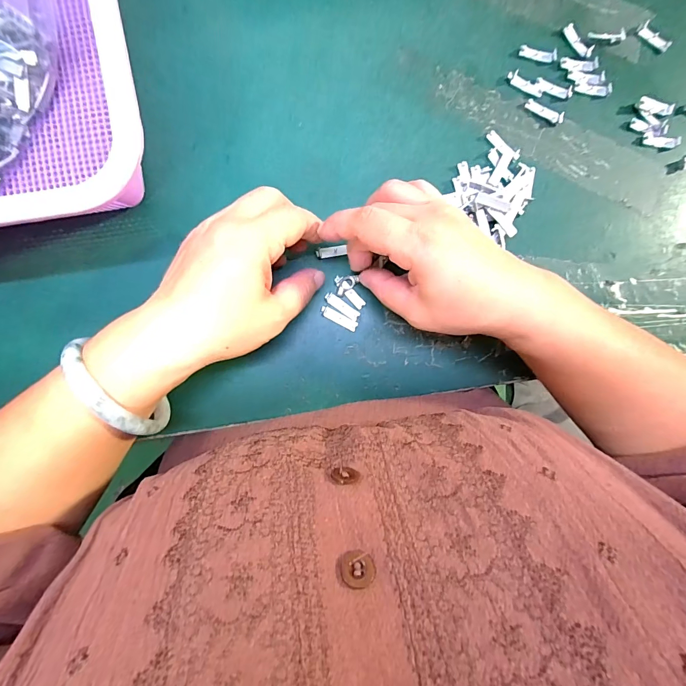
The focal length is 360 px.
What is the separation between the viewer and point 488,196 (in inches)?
10.64

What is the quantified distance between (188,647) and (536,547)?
0.415 feet

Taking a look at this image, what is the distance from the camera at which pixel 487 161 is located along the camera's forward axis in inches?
10.83

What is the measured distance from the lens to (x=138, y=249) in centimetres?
26.0

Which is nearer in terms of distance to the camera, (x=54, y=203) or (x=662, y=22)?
(x=54, y=203)

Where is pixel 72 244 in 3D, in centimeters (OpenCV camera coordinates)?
(-19.2, -7.0, 25.7)

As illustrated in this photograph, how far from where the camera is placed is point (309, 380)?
26.7 centimetres

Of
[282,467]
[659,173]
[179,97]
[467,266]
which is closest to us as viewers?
[282,467]

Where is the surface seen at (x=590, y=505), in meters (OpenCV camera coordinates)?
(0.104, 0.068, 0.152)

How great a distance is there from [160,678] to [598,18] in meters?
0.469

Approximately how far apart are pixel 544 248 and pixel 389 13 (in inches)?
8.43

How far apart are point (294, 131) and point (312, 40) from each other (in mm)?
70

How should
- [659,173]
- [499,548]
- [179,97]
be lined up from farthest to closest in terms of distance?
[659,173] → [179,97] → [499,548]

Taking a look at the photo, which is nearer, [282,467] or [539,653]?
[539,653]

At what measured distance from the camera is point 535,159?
279 mm

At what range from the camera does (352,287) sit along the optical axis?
0.267 metres

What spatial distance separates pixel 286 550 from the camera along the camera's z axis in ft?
0.452

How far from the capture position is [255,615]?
0.122m

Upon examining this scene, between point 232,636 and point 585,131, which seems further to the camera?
point 585,131

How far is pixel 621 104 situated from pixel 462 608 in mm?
368

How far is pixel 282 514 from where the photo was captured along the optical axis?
0.485ft

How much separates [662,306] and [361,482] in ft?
0.948

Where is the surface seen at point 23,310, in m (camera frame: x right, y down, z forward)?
(-0.224, -0.023, 0.254)
